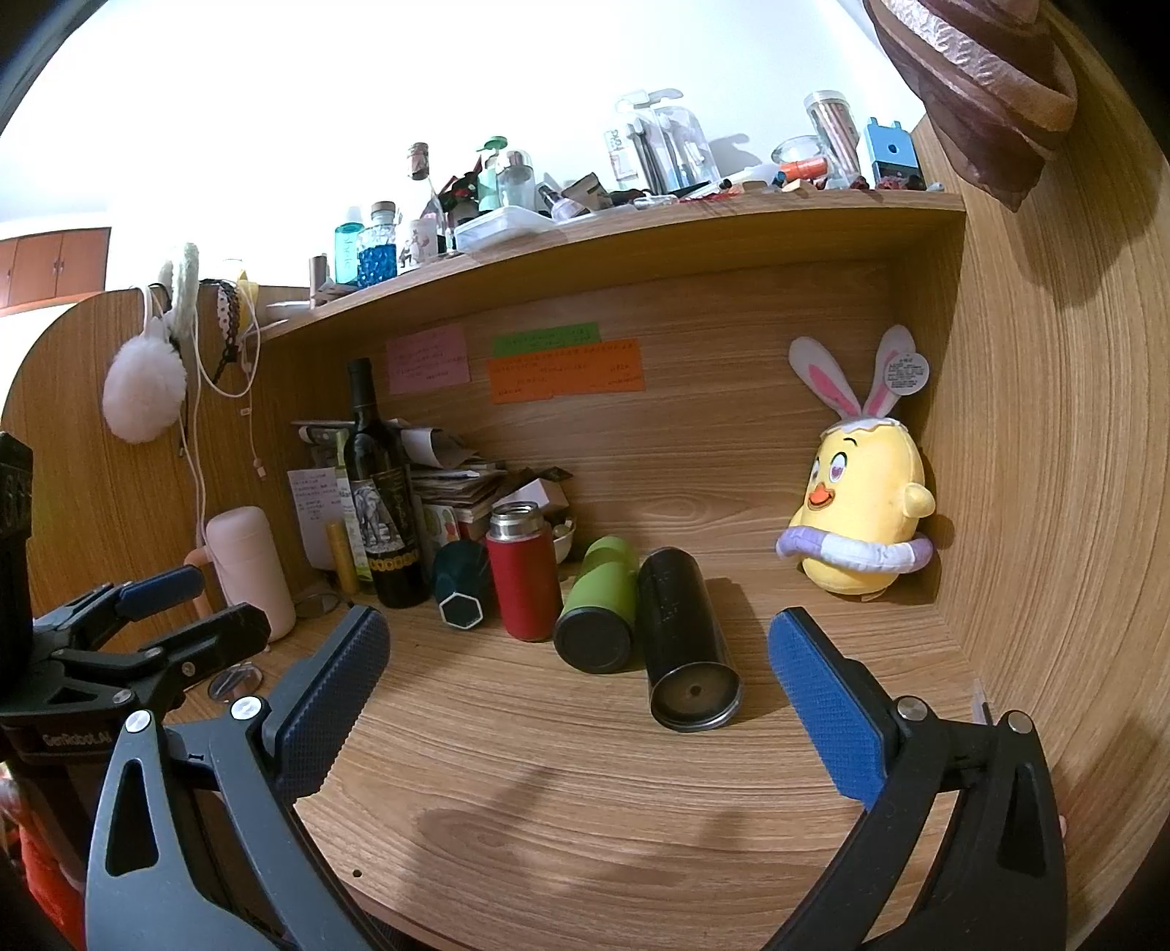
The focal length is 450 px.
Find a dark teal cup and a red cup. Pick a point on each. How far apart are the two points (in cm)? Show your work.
Dark teal cup: pixel (461, 584), depth ≈ 44.6 cm
Red cup: pixel (523, 579), depth ≈ 40.6 cm
Gap across the image ≈ 7.1 cm
Depth gap = 44.6 - 40.6 = 4.0 cm
Distance = √(gap across the image² + depth gap²) = √(7.1² + 4.0²) = 8.1 cm
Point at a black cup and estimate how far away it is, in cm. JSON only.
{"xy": [684, 647], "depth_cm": 28.5}
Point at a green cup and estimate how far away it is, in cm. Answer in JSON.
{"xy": [601, 602], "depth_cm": 35.7}
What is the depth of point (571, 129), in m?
0.483
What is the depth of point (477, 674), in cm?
37.5
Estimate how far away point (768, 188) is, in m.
0.258
